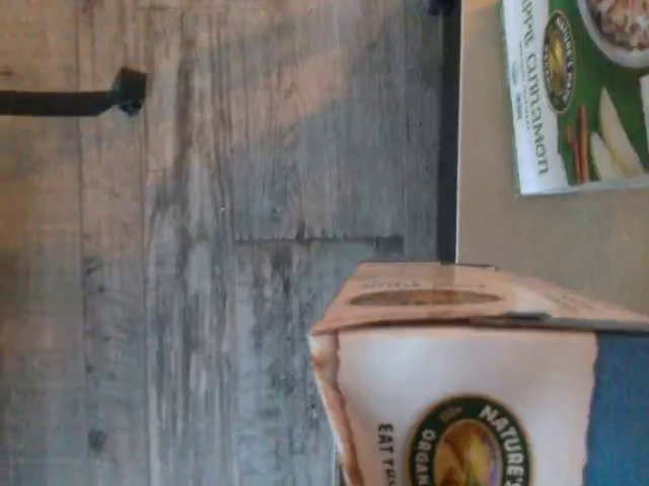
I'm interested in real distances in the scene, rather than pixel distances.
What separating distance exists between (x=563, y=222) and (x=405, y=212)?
0.123m

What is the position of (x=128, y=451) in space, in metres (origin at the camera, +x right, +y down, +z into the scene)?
(-0.160, 0.154, 0.481)

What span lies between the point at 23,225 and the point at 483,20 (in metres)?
0.367

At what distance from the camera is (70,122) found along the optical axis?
474 mm

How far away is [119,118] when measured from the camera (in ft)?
1.554

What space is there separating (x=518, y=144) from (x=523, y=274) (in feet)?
0.274

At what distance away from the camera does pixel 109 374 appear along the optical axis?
0.479 metres

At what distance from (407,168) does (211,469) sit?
0.281 m

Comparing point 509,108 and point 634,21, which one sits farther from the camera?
point 509,108

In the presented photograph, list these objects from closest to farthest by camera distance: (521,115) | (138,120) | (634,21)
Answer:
1. (634,21)
2. (521,115)
3. (138,120)

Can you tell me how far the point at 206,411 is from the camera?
0.480 metres

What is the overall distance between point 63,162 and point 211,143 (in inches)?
4.51

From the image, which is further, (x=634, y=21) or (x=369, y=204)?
(x=369, y=204)

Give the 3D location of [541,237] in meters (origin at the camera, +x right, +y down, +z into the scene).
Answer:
(0.135, -0.011, 0.397)

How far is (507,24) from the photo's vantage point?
14.92 inches

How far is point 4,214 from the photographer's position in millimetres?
474

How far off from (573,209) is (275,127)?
22.5cm

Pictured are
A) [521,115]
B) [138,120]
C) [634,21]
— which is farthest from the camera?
[138,120]

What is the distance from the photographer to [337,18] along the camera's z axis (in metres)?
0.473

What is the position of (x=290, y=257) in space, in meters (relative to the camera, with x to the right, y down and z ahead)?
(-0.033, 0.003, 0.477)

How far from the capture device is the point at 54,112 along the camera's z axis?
474 mm

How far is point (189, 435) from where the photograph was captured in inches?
18.91
